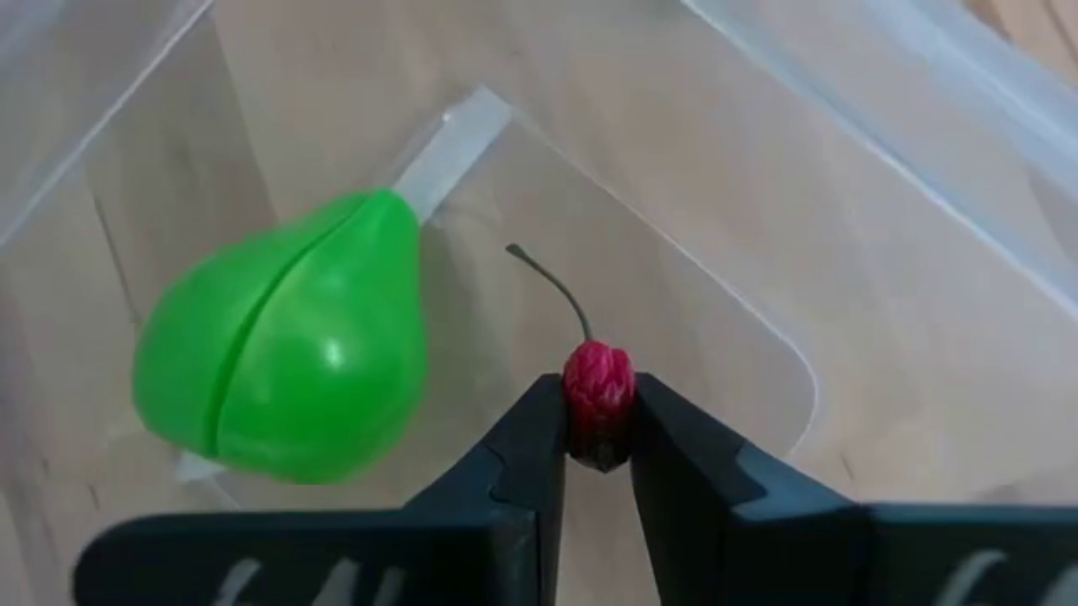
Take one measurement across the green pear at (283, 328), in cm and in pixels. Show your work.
Actual size: about 4.6 cm
Opposite edges: (244, 239), (347, 475)
Size in the image = sqrt((347 - 244)^2 + (475 - 239)^2) = 257 px
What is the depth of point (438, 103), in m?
0.140
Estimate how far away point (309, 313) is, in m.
0.087
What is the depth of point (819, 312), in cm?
13.3
